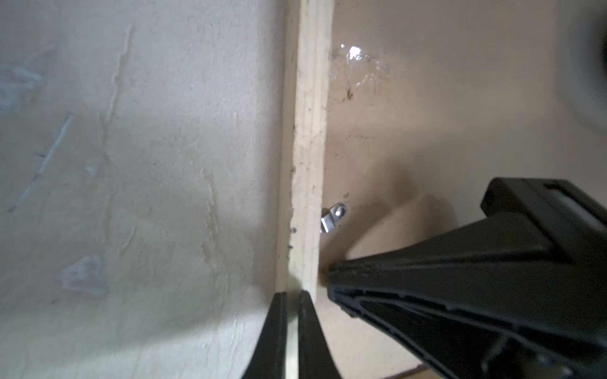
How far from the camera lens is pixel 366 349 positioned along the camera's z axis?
0.427 feet

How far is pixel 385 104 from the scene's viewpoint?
0.113 metres

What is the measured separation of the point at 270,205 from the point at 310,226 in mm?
23

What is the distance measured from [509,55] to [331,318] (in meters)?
0.186

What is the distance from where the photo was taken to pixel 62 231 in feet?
0.264

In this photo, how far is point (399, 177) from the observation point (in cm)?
12.1

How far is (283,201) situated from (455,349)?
0.091 metres

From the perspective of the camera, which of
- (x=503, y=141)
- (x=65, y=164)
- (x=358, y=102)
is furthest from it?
(x=503, y=141)

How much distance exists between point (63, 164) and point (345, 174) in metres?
0.116

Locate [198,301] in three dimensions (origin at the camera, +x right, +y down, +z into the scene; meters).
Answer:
(-0.043, 0.051, 0.098)

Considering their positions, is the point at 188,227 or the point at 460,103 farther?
the point at 460,103

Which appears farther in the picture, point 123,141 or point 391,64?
point 391,64

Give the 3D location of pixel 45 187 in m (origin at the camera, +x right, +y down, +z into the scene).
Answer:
(-0.090, 0.002, 0.077)

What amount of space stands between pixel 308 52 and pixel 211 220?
77 mm

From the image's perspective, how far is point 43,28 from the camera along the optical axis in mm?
71

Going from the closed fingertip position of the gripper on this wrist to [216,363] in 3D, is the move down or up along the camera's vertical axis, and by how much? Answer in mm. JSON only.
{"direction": "down", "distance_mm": 31}

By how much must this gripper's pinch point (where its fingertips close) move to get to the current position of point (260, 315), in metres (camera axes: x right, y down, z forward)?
(-0.016, 0.011, 0.013)

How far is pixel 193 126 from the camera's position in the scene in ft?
0.289

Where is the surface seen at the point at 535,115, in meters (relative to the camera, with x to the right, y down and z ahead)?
(0.167, -0.044, 0.146)

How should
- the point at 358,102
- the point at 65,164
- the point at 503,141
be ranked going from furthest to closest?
the point at 503,141
the point at 358,102
the point at 65,164

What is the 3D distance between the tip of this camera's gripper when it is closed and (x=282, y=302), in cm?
1.2

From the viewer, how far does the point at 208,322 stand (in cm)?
10.0

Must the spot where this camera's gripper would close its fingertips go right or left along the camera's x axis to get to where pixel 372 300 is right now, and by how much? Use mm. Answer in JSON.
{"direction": "right", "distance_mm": 34}

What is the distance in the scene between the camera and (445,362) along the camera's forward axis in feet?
0.277

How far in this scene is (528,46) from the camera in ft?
0.450

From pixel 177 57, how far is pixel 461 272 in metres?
0.127
